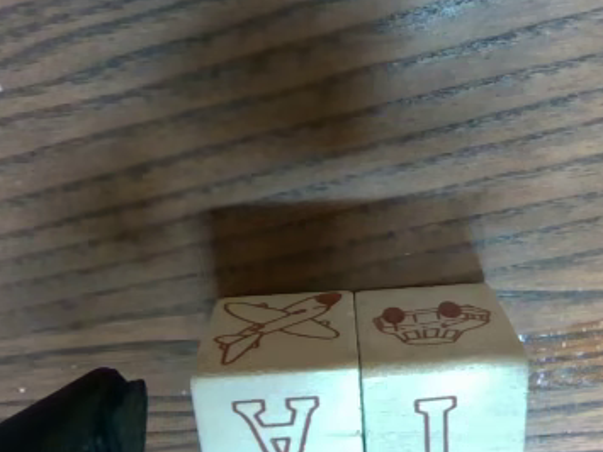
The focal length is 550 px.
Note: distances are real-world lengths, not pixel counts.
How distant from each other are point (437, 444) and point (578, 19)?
0.285 feet

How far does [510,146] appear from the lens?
0.112m

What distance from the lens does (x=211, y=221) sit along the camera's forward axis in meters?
0.122

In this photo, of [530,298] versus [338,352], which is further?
[530,298]

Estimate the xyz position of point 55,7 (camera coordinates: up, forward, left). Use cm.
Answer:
(4.2, 10.9, 4.6)

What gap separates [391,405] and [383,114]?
0.185 feet

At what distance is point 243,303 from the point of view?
0.124m

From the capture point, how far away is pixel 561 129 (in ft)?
0.361

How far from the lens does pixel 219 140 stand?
0.116m

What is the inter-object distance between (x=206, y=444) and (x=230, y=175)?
2.06 inches

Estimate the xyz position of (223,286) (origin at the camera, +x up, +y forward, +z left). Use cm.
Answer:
(-1.3, 12.7, 1.7)

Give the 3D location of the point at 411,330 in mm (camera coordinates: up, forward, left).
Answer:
(-20, 106, -22)

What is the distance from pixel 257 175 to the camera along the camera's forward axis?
0.118 meters

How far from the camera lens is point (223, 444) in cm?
10.4

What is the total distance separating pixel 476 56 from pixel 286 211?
0.051 m

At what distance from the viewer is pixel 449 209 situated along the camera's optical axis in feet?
0.386

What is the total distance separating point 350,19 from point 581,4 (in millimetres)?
46

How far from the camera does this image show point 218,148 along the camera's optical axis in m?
0.116

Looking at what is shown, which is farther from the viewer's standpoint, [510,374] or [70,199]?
[70,199]
